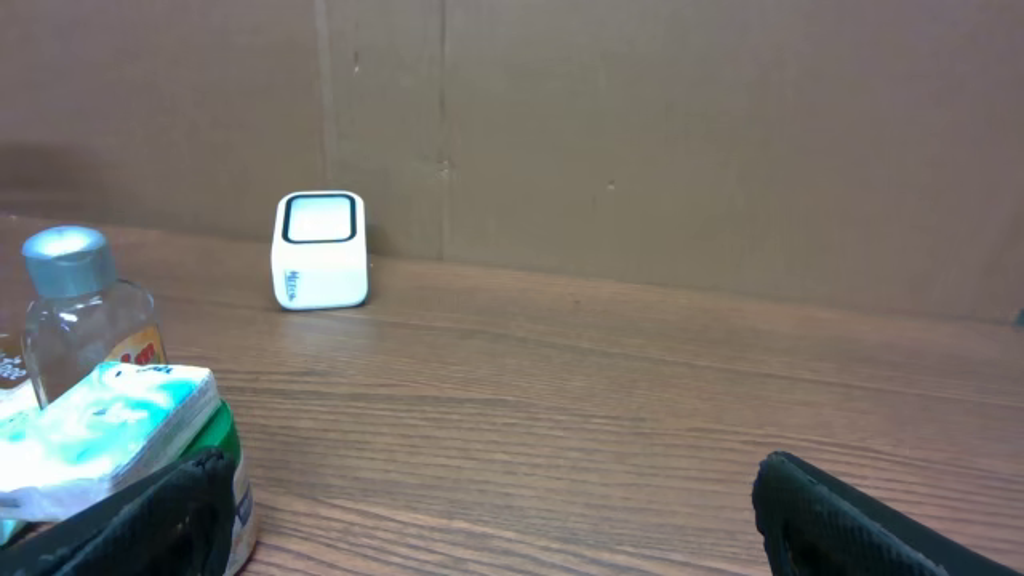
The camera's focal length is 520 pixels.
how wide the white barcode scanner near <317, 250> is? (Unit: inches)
3.4 inches
